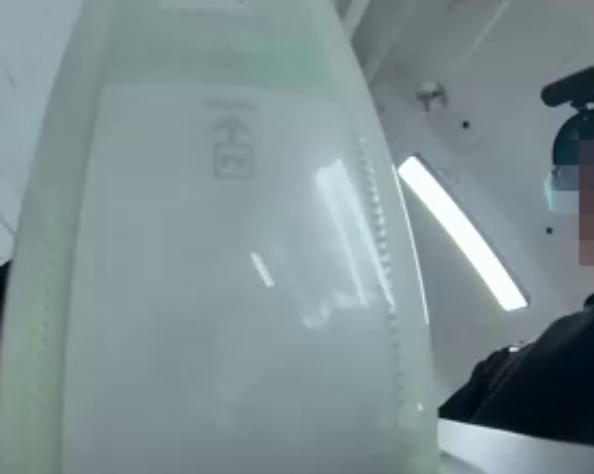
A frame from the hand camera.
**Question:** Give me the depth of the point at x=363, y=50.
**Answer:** Maybe 2290 mm.

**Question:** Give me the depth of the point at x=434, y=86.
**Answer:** Maybe 1690 mm.

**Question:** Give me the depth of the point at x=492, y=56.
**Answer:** Maybe 2108 mm.

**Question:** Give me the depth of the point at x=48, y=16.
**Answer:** Maybe 911 mm.

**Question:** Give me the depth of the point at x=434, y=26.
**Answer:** Maybe 2225 mm.

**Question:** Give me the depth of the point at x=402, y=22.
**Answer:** Maybe 1938 mm.

